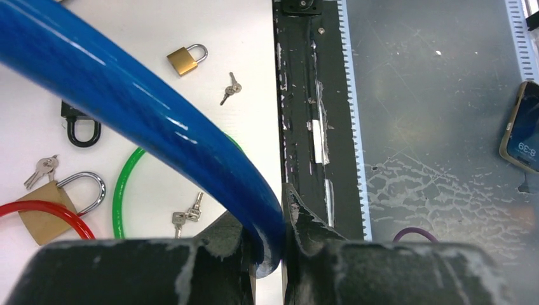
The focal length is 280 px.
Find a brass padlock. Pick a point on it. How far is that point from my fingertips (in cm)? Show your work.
Where the fingertips would meet: at (270, 188), depth ≈ 14.9 cm
Brass padlock: at (182, 60), depth ≈ 41.4 cm
Forward = object depth - fingertip depth = 41.4 - 14.9 = 26.5 cm
Right of the fingertips ≈ -13.6 cm
Down from the fingertips ≈ -15.9 cm
Distance = √(forward² + right² + down²) = √(26.5² + (-13.6)² + (-15.9)²) = 33.8 cm
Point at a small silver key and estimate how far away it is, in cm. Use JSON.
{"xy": [193, 212], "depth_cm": 38.7}
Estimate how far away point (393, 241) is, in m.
0.42
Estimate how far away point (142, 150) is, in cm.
38.7
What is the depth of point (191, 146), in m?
0.06
